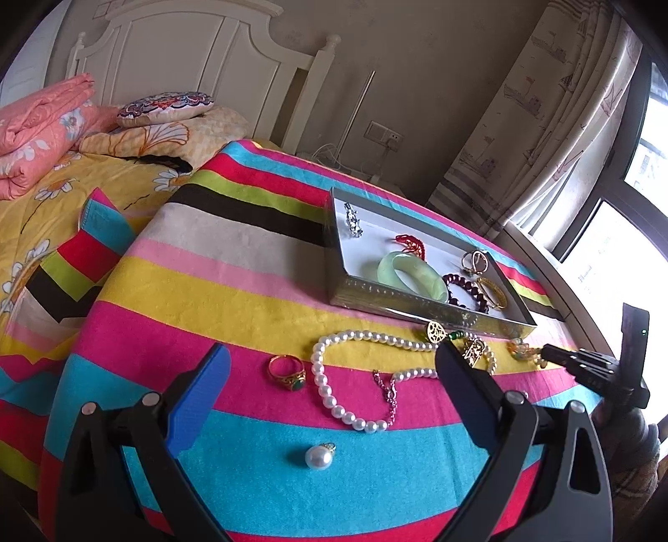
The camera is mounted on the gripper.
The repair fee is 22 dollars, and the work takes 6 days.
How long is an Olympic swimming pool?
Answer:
An Olympic swimming pool is 50 metres long.
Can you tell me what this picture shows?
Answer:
It shows a robot gripper over a colourful striped cloth with jewellery on it and in a shallow tray, with a bed behind and a window on the right.
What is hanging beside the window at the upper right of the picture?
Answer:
It is a light-coloured patterned curtain.
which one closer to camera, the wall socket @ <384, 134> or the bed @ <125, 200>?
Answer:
the bed
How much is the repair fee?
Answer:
The repair fee is 22 dollars.
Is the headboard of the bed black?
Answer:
No, the headboard is white or cream.
